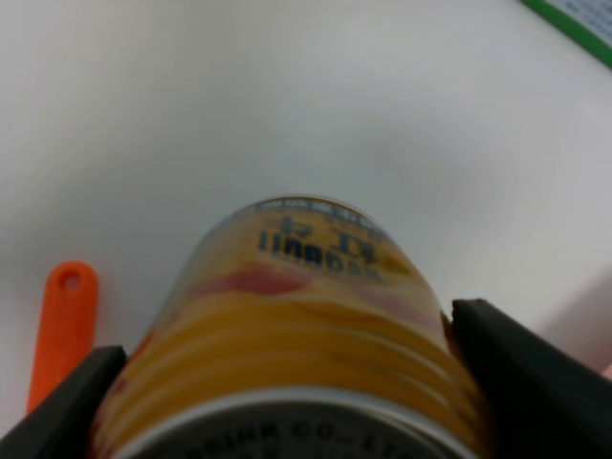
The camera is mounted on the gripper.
Input: Camera distance of the point at [195, 96]? Tell me briefly.
Output: Around 18 centimeters.
Input: The point at [598, 245] or the point at [62, 354]: which one is farther away from the camera? Answer in a sentence.
Output: It would be the point at [598, 245].
Input: Work out how far the point at [462, 187] is from the point at [598, 245]. Answer in a sentence.
Output: My estimate is 5 centimeters.
Input: Next, the distance between the point at [466, 229] and the point at [62, 354]. Tell me briefly.
Output: Looks like 13 centimeters.
Input: What is the true 3D distance from the point at [195, 96] to the point at [91, 127]? Tell me briefly.
Output: Best guess: 3 centimeters.
Input: From where this photo was taken, how far away is the point at [91, 127]? Tell me briefly.
Output: Approximately 18 centimeters.
